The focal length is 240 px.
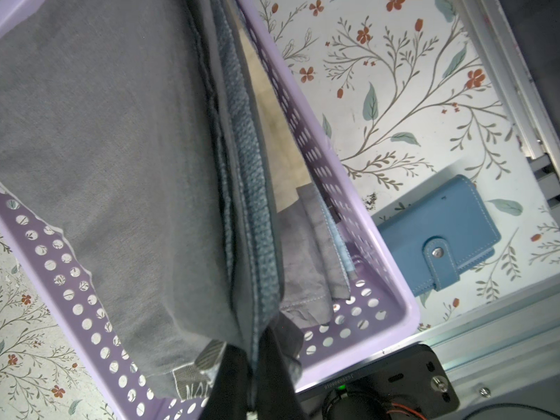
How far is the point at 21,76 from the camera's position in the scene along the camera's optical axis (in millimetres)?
142

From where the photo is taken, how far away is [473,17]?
230 millimetres

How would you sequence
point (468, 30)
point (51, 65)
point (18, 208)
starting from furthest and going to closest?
point (468, 30) → point (18, 208) → point (51, 65)

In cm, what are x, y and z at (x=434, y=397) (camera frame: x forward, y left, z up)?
(26.5, -16.0, -18.2)

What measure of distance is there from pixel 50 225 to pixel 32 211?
0.064ft

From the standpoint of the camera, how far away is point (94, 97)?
145mm

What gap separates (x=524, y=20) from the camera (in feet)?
0.767

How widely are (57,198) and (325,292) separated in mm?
222

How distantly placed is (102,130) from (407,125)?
0.261 metres

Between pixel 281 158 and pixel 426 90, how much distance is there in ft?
0.536

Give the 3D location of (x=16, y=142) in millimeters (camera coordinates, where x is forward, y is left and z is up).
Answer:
(156, 197, 47)

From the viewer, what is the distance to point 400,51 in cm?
23.1

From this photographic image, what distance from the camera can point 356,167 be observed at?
9.67 inches

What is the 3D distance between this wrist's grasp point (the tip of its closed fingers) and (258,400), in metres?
0.034

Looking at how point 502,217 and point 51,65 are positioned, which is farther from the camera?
point 502,217

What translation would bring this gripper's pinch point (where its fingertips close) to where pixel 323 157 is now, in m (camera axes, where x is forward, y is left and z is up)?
(0.077, -0.039, 0.085)

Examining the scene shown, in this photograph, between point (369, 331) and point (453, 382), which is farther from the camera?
point (453, 382)

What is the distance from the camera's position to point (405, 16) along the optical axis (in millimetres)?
227

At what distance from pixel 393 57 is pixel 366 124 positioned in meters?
0.060

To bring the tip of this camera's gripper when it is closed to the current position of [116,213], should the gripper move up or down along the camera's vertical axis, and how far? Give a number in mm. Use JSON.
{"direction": "up", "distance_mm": 47}

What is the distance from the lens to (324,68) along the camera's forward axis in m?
0.234

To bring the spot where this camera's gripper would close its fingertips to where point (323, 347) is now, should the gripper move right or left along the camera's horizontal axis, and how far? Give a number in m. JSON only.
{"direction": "right", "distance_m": 0.043}

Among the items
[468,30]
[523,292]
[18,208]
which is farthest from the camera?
[523,292]

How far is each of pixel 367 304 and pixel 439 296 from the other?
0.109 m

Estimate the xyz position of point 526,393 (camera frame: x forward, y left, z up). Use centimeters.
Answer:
(27.0, -25.0, -17.6)

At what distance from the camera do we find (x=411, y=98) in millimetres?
236
